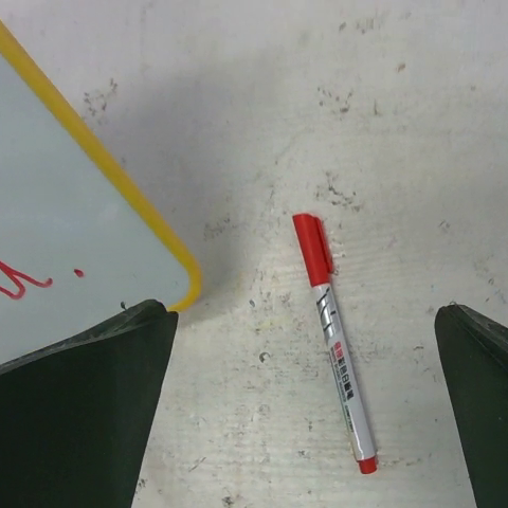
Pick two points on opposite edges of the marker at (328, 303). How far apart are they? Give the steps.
Physical size ≈ 14.1 cm
Edge pixels: (305, 213), (373, 471)
Size in pixels = √((373 − 305)² + (471 − 213)²) = 267 px
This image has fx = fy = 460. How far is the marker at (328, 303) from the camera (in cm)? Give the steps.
Distance from the camera = focal length × physical size / size in pixels = 460 × 14.1 / 267 = 24.3 cm
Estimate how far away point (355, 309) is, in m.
0.254
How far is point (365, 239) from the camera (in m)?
0.258
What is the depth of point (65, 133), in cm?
17.9
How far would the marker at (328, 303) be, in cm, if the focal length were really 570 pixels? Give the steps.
Distance from the camera = focal length × physical size / size in pixels = 570 × 14.1 / 267 = 30.1 cm
